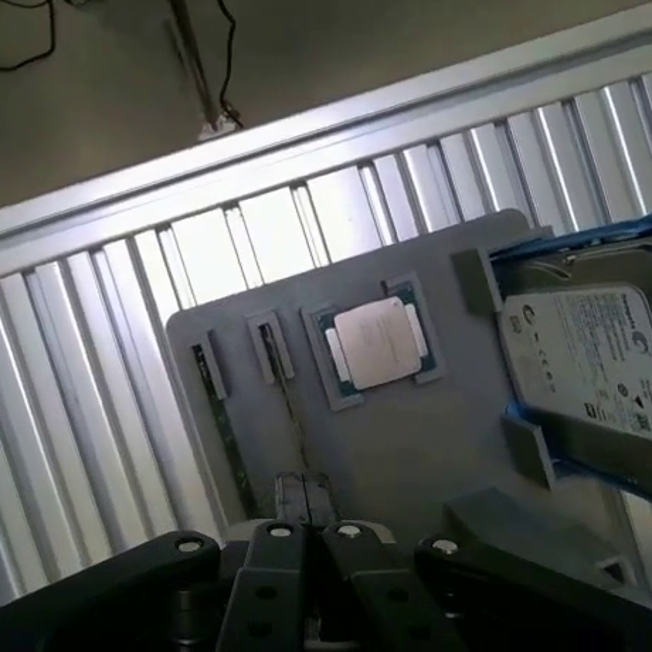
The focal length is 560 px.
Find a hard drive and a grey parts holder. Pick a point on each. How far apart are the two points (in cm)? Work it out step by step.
Hard drive: pixel (608, 315), depth ≈ 20.4 cm
Grey parts holder: pixel (407, 445), depth ≈ 30.6 cm
Offset in the image plane ≈ 8.6 cm
Depth offset = 30.6 - 20.4 = 10.2 cm
Straight-line distance = √(offset in the image plane² + depth offset²) = √(8.6² + 10.2²) = 13.3 cm
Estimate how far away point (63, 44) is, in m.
1.181
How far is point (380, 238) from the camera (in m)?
0.314
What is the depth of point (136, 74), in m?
1.175
